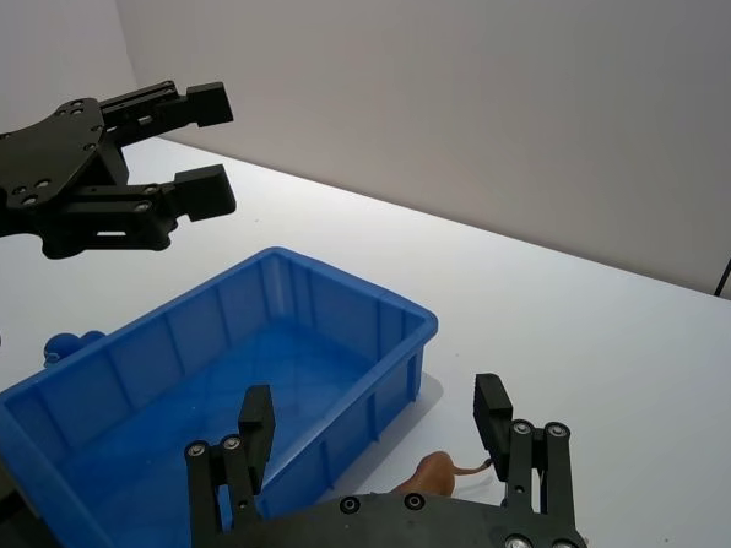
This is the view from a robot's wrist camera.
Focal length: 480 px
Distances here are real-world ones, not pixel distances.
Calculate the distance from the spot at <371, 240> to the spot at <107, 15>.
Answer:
About 658 millimetres.
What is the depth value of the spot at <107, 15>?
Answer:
About 821 millimetres.
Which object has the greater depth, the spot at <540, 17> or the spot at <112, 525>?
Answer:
The spot at <540, 17>.
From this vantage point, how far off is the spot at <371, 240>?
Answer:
About 579 millimetres.
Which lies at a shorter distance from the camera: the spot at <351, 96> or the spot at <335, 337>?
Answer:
The spot at <335, 337>.
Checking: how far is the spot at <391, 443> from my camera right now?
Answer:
About 343 millimetres.
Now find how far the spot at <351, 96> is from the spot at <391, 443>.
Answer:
About 454 millimetres.
